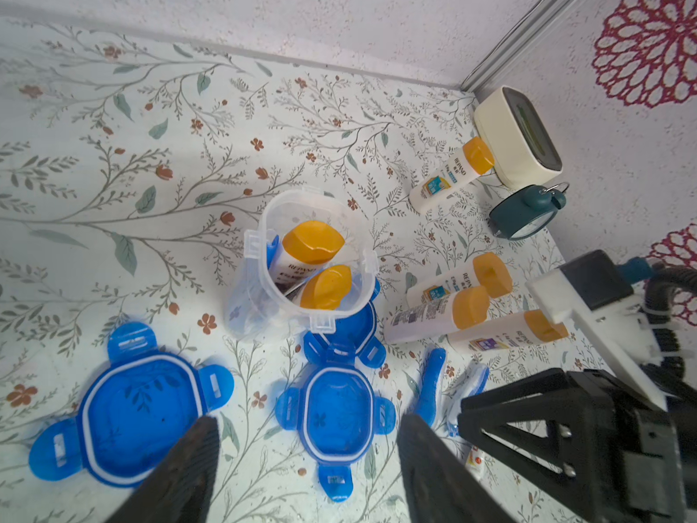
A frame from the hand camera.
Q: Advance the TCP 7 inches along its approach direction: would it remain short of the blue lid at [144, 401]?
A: No
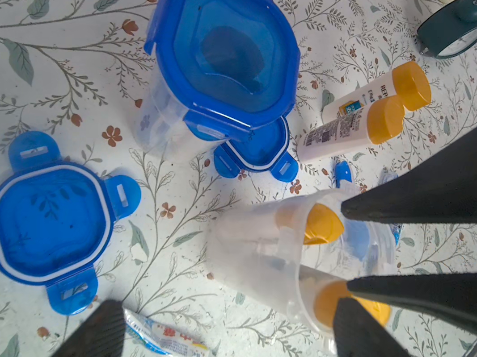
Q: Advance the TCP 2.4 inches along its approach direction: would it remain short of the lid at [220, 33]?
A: Yes
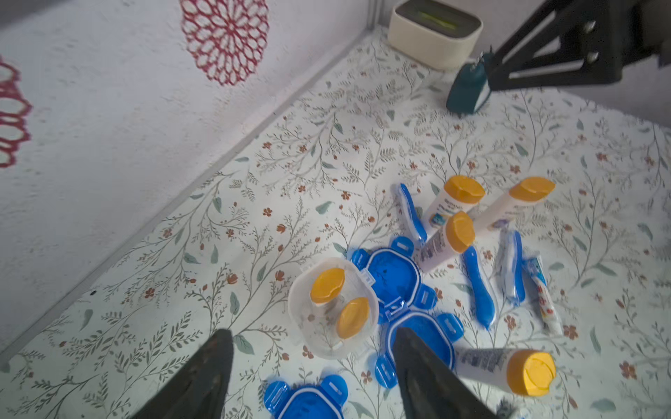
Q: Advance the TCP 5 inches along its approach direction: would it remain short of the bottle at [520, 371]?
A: No
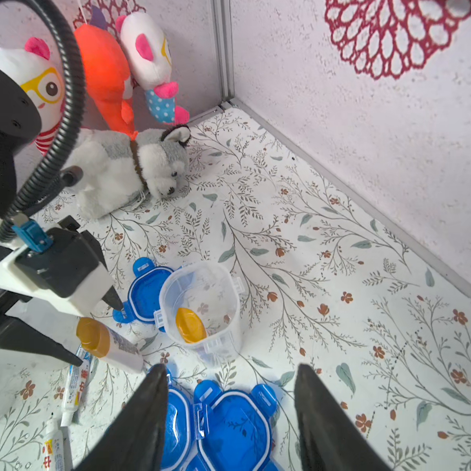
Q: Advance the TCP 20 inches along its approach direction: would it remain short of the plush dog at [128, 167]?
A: No
